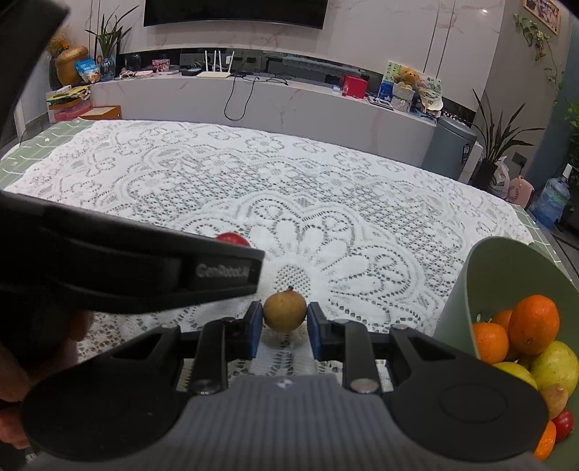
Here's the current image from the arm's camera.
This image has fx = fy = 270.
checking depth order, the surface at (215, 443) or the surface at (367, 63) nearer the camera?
The surface at (215, 443).
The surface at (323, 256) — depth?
About 238 mm.
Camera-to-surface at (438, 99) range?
About 1393 mm.
